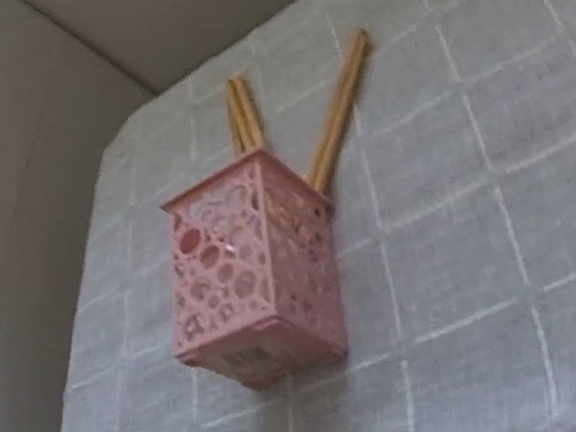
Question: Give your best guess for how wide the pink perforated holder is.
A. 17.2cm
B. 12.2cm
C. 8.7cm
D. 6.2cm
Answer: C

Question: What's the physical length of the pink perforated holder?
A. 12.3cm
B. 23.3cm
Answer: A

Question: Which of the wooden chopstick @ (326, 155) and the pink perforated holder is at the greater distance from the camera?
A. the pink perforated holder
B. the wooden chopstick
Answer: B

